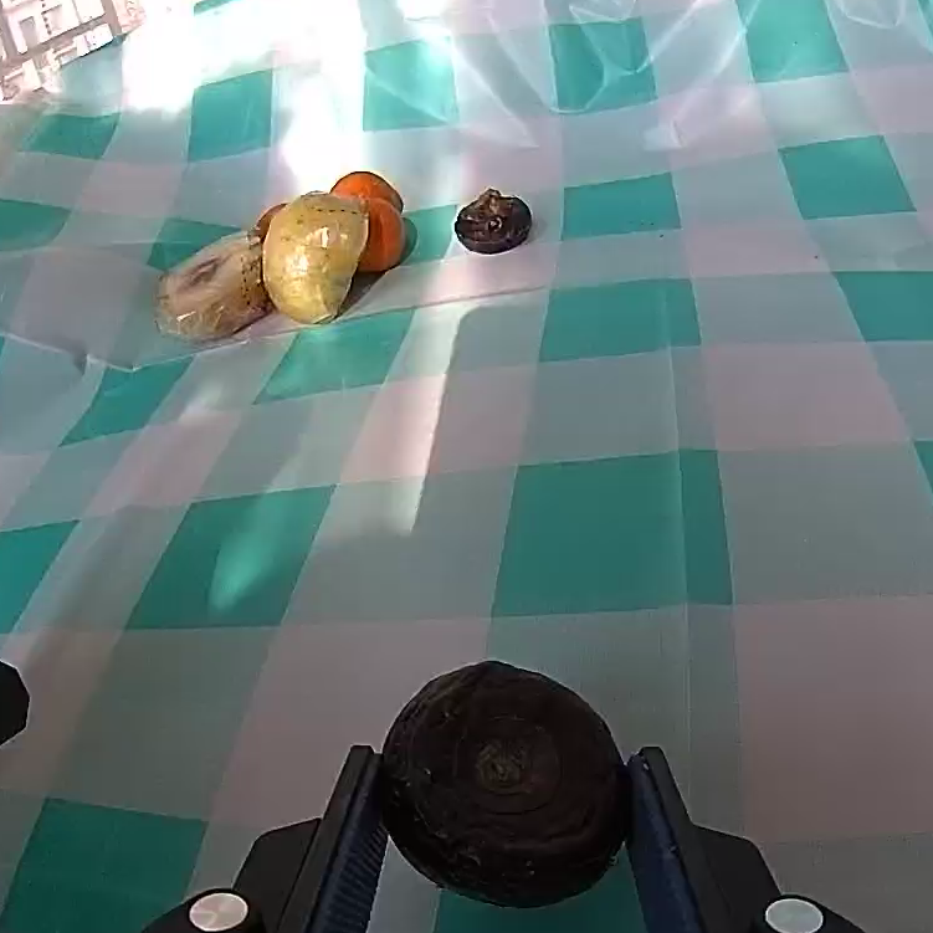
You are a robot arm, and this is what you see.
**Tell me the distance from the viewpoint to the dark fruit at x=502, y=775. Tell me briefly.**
The camera is 112 mm from the dark fruit at x=502, y=775.

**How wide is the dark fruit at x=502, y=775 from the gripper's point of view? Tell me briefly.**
About 37 mm across.

